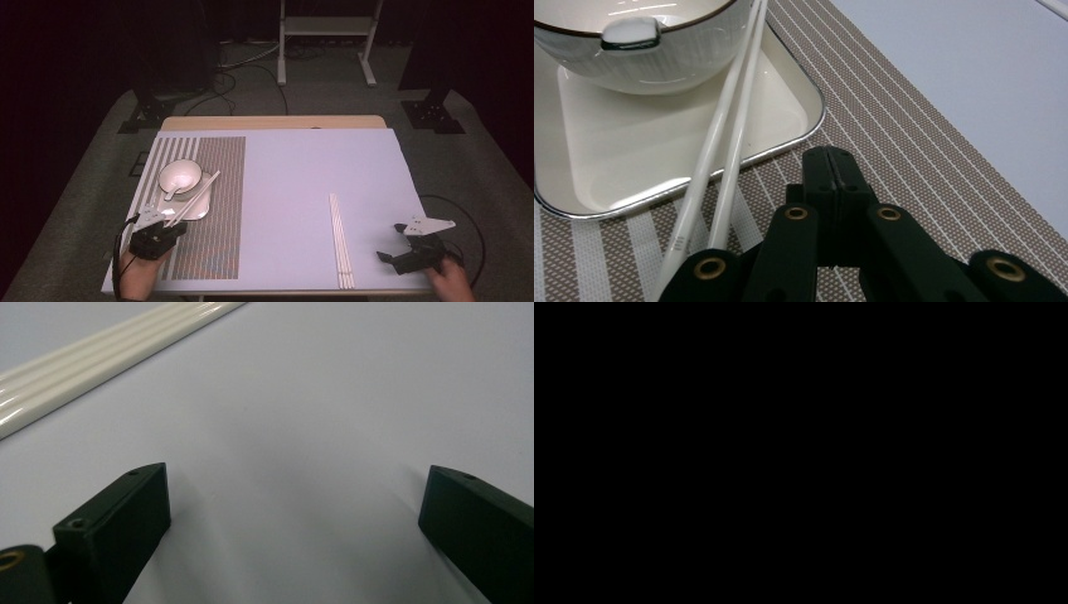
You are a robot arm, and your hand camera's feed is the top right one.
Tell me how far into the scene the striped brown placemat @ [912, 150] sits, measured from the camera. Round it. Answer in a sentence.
Along the camera's viewing axis, the striped brown placemat @ [912, 150] is 18 cm out.
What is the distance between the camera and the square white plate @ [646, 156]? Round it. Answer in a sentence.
In this image, the depth of the square white plate @ [646, 156] is roughly 15 cm.
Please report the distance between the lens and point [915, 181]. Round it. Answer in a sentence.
In this image, the depth of point [915, 181] is roughly 17 cm.
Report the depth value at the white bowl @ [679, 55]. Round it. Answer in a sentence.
The distance from the camera to the white bowl @ [679, 55] is 13 cm.
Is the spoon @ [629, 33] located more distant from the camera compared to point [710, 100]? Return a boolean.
False
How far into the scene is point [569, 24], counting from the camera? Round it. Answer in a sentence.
From where the picture was taken, point [569, 24] is about 15 cm away.
